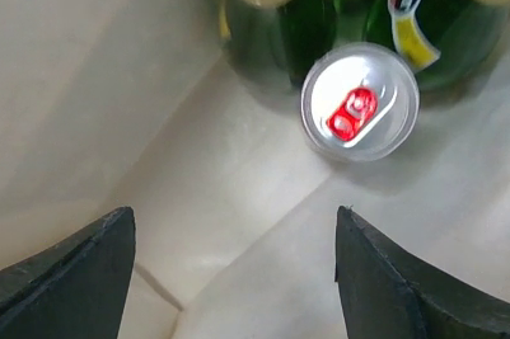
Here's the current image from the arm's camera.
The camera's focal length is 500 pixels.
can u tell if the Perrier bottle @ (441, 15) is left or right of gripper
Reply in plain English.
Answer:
Right, no doubt.
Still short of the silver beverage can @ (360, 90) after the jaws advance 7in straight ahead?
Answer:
no
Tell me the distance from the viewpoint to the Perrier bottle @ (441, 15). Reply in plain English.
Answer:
Roughly 8.5in.
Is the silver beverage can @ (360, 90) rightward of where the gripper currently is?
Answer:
yes
